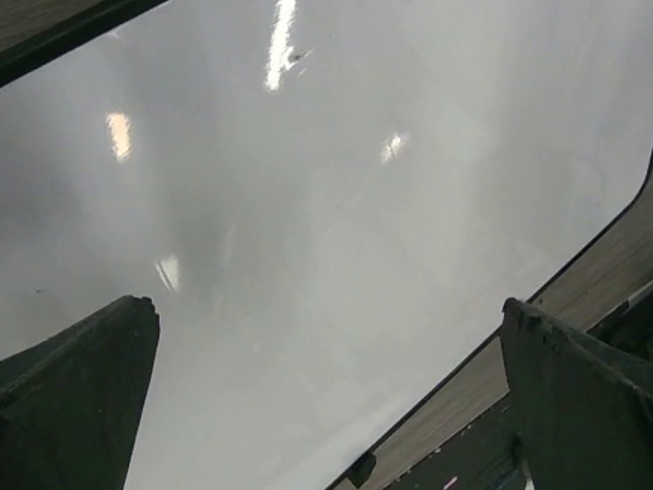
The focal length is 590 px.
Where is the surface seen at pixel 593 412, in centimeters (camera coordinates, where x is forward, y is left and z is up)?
(9.5, -4.3, -2.7)

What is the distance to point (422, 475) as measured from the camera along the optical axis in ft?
1.371

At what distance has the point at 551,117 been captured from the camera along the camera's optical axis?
0.305 m

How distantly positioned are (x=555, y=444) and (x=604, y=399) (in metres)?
0.025

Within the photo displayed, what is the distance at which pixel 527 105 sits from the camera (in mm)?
286

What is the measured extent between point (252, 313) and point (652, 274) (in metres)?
0.429

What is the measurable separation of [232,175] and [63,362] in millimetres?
103

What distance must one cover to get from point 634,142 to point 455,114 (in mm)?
203

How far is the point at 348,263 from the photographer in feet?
0.840

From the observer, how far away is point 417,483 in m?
0.416

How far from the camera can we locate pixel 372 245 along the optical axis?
0.261 m

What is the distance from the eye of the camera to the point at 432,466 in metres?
0.422

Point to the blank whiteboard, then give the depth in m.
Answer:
(309, 157), 0.211 m

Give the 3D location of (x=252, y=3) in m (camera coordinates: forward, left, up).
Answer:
(0.168, 0.021, 0.069)

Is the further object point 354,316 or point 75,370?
point 354,316

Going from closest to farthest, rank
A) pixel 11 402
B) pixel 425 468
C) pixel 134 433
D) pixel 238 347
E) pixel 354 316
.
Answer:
pixel 11 402, pixel 134 433, pixel 238 347, pixel 354 316, pixel 425 468

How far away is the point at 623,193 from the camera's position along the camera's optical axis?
42.3 centimetres

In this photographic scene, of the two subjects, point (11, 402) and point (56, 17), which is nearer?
point (11, 402)
